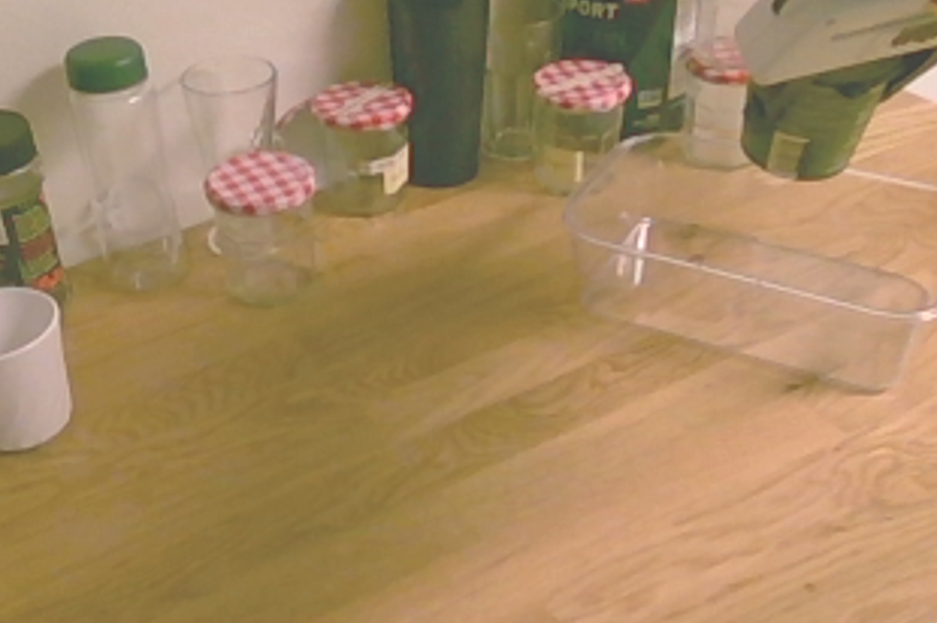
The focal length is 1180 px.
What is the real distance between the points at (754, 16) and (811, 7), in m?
0.04
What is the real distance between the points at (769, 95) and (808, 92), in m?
0.03
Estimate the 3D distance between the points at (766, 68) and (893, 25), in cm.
6.9
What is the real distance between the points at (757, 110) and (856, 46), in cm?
11.2
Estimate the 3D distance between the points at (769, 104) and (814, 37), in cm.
12.2
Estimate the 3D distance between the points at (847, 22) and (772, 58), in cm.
4.0
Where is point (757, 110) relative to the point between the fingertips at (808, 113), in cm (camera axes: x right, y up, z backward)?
-4.1, -0.3, 2.3
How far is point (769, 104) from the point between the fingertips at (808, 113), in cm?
5.9
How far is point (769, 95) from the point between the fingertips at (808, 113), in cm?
6.3
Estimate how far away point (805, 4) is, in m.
0.59
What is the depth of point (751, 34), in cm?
62.7
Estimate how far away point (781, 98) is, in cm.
69.9
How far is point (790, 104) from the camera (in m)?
0.70
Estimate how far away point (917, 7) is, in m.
0.60
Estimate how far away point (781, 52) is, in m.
0.61
